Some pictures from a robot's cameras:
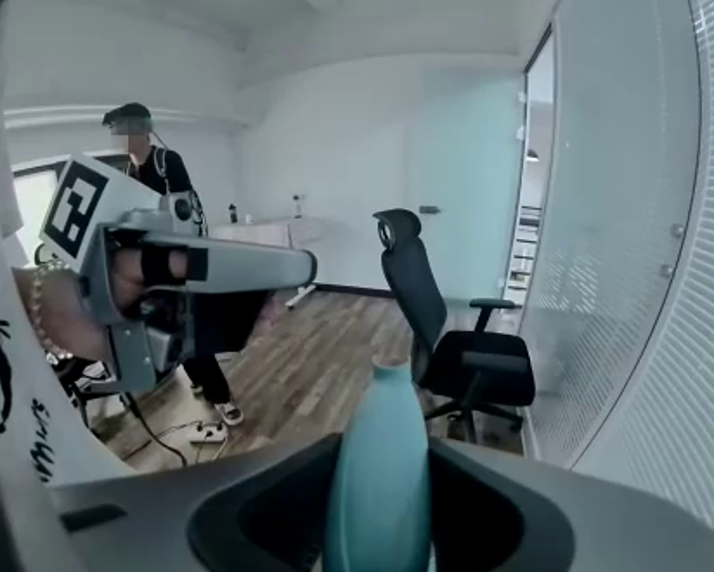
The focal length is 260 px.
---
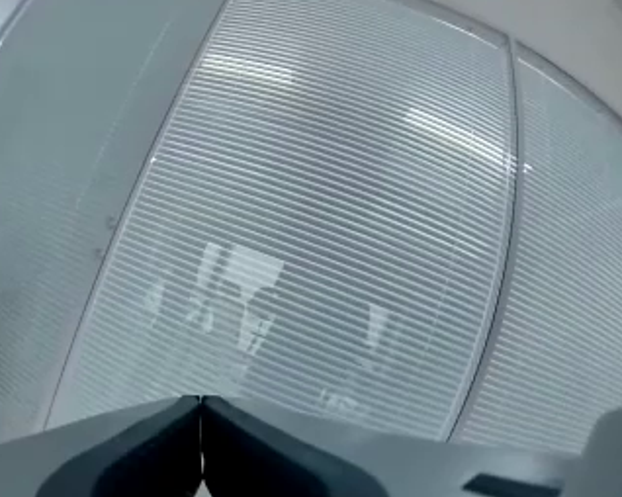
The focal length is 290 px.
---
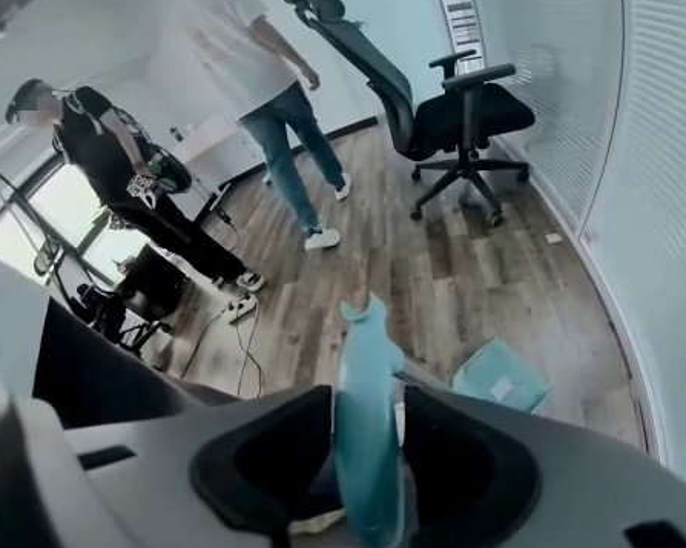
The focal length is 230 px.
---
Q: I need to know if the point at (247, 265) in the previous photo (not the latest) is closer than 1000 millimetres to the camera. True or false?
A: true
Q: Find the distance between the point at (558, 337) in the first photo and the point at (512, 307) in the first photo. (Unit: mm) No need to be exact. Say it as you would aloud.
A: three hundred twelve millimetres
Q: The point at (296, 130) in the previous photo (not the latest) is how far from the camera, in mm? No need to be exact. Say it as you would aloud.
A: eight hundred fifty-four millimetres
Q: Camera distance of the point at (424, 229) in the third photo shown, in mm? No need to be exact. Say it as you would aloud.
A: one thousand one hundred fourteen millimetres
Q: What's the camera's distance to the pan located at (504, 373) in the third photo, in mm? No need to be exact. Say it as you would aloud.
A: five hundred eighty-nine millimetres
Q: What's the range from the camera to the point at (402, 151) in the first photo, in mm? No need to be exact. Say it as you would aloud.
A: two thousand four hundred thirty-seven millimetres
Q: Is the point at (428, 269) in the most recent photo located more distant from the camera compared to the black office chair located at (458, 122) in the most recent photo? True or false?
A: true
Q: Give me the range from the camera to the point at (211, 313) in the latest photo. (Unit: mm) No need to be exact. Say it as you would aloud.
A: one thousand five hundred nineteen millimetres
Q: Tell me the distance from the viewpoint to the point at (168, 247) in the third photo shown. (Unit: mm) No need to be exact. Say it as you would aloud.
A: one thousand four hundred twenty millimetres
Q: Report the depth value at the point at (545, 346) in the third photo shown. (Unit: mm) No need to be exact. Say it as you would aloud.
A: five hundred sixty-nine millimetres
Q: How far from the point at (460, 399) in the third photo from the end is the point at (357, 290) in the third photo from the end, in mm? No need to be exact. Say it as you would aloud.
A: two thousand two hundred seventy millimetres
